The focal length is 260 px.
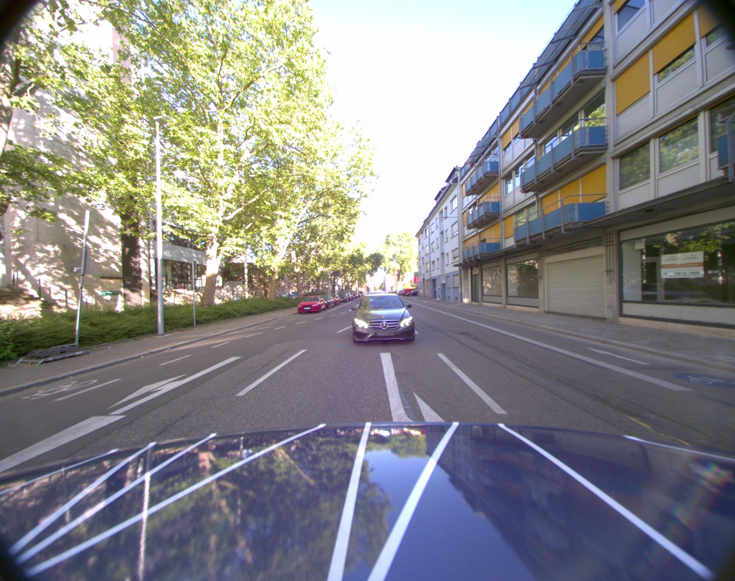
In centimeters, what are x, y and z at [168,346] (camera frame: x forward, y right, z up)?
(905, -703, -186)

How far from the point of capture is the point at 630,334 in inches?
316

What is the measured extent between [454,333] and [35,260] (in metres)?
20.8

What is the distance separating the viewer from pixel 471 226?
2050cm

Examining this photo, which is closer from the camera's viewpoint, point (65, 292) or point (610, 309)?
point (610, 309)

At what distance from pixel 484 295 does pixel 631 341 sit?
14.2m

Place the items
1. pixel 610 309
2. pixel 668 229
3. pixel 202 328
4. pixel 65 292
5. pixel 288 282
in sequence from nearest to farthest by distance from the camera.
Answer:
pixel 668 229 → pixel 610 309 → pixel 202 328 → pixel 65 292 → pixel 288 282

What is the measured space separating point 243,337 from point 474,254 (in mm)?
15893

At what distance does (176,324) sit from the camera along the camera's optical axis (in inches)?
454

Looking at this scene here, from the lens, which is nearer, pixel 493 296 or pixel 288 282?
pixel 493 296

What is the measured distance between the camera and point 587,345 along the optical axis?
7590mm

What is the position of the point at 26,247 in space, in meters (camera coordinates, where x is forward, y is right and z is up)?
(13.02, -17.26, 2.30)

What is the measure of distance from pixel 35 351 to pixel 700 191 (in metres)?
16.9

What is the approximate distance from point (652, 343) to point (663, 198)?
4.48 m

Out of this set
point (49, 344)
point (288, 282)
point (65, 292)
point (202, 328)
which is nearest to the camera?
point (49, 344)

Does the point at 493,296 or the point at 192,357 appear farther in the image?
the point at 493,296

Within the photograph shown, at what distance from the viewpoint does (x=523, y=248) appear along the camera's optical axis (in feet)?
43.6

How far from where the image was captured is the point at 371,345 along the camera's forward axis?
7.93 metres

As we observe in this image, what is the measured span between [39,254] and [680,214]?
2640 centimetres

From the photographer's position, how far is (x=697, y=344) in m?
6.51

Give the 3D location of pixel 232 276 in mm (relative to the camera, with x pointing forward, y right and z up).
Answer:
(40919, -21594, 2737)

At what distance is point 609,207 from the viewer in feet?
30.9

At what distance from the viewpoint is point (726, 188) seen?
551 cm
